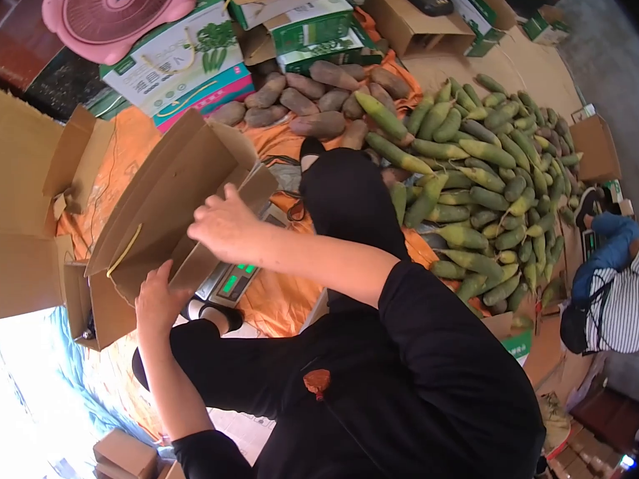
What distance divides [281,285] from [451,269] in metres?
0.545

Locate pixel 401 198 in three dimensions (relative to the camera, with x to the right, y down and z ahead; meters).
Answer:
(0.235, -0.118, 0.702)

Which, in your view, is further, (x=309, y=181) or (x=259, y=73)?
(x=259, y=73)

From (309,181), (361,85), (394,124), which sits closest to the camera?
(309,181)

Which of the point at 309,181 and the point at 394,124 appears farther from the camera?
the point at 394,124

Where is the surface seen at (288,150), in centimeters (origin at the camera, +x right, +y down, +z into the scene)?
(-9.4, -28.0, 76.6)

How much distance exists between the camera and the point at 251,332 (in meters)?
0.771

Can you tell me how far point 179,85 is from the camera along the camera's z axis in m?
0.573

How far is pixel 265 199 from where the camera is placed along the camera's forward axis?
485 millimetres

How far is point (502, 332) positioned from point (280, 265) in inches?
38.17

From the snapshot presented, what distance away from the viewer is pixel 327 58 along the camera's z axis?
675mm

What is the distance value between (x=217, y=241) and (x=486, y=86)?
118.0 centimetres

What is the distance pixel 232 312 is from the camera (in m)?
0.731

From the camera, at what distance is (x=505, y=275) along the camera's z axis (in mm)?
654

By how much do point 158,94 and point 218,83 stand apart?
0.189 meters

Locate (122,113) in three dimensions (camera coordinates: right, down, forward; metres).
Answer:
(-0.811, -0.532, 0.729)

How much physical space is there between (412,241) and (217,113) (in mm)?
756

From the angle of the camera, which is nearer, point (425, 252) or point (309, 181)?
point (309, 181)

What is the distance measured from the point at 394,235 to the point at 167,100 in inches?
29.71

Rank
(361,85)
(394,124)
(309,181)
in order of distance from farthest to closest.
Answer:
(361,85), (394,124), (309,181)

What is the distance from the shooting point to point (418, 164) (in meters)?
0.673

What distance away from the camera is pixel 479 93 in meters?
0.776

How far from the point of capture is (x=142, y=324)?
10.88 inches
